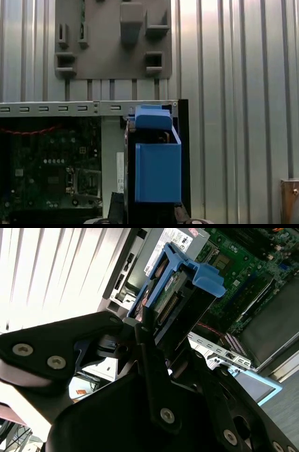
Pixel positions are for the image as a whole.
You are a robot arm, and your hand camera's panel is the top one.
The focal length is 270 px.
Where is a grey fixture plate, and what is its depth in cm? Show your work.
Position in the image: (112, 21)
Edges: (55, 18), (170, 17)
Apparent size = sqrt((170 - 55)^2 + (18 - 17)^2) = 115 px
Real size: about 20.2 cm
Distance = focal length * real size / apparent size = 270 * 20.2 / 115 = 47.4 cm
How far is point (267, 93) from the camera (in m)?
0.484
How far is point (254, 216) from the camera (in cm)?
47.1
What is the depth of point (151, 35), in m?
0.474
